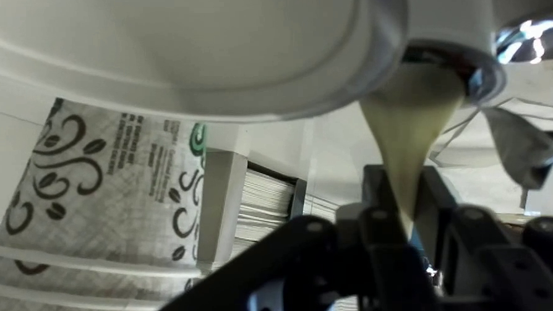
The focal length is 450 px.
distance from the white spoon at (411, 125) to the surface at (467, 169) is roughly 10.3 inches
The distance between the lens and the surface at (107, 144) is 7.4 inches.
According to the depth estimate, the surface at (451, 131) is 11.7 inches from the camera.
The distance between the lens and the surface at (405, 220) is 6.0 inches.
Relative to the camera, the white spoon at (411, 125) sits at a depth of 5.8 inches.
